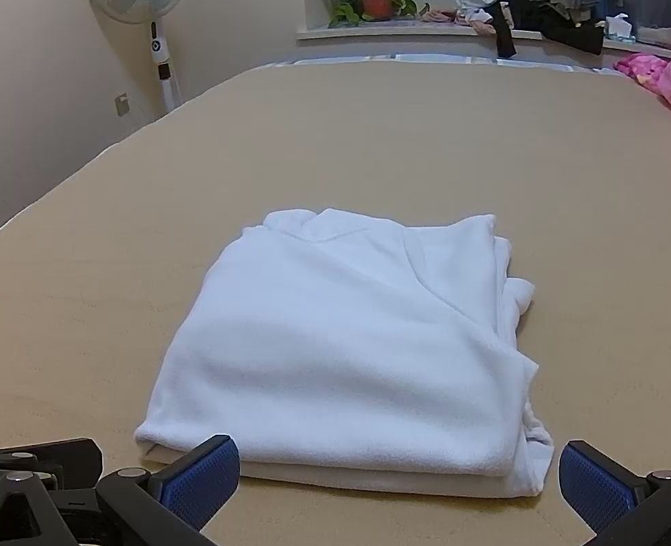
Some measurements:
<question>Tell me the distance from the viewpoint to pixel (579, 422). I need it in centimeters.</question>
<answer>30 centimeters.</answer>
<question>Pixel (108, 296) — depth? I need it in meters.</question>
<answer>0.49 meters.</answer>
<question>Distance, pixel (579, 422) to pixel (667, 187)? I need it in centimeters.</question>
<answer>50 centimeters.</answer>
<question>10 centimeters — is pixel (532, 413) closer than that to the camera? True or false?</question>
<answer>False.</answer>
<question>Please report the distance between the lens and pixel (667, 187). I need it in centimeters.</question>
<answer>62 centimeters.</answer>
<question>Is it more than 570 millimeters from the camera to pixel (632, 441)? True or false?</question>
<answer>False.</answer>
